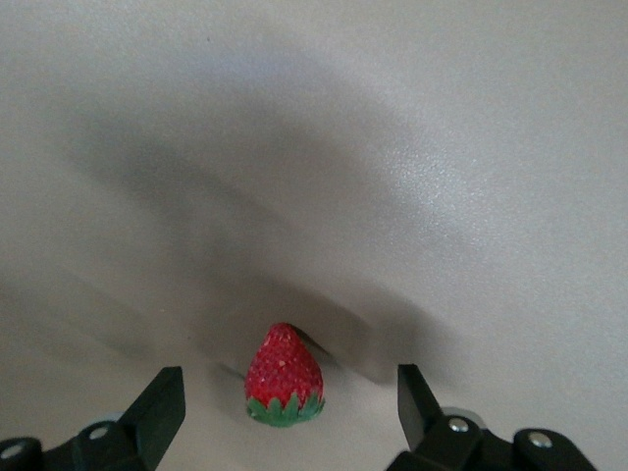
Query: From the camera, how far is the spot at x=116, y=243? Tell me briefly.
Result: 150 mm from the camera.
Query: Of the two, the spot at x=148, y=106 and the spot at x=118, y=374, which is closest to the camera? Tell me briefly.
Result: The nearer one is the spot at x=148, y=106.
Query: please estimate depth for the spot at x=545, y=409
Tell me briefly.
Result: It's roughly 159 mm from the lens.
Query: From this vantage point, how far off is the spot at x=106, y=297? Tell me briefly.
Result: Its depth is about 154 mm.
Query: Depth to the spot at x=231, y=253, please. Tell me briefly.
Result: Maybe 150 mm.
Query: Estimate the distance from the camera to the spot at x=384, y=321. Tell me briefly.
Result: Close to 154 mm.
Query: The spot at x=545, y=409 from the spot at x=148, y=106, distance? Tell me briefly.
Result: approx 201 mm
